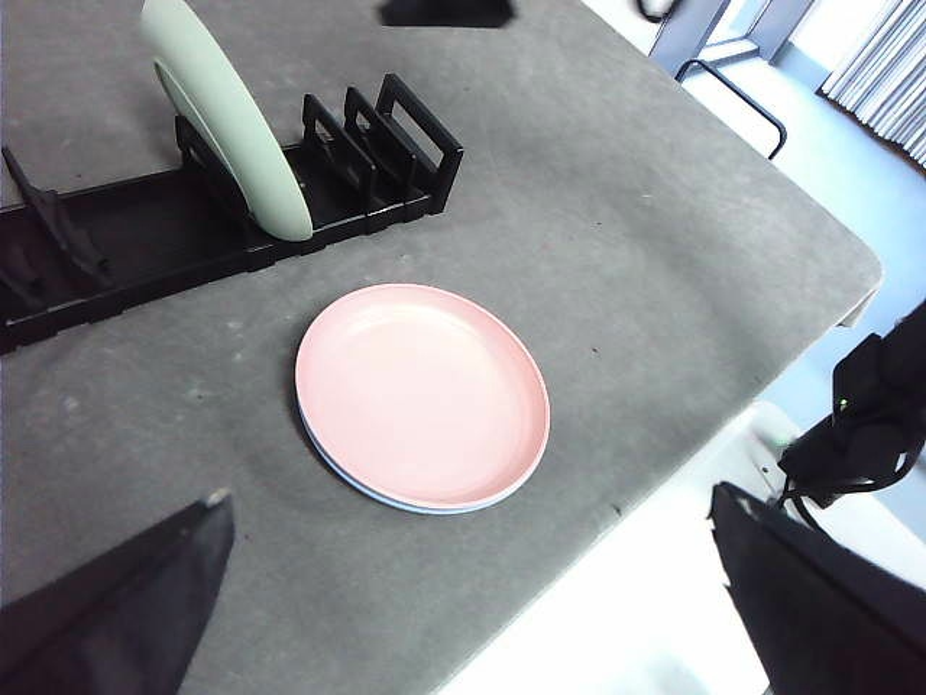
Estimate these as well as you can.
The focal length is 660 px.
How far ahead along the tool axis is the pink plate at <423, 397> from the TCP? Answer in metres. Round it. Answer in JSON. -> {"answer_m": 0.37}
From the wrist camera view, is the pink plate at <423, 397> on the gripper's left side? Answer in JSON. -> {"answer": true}
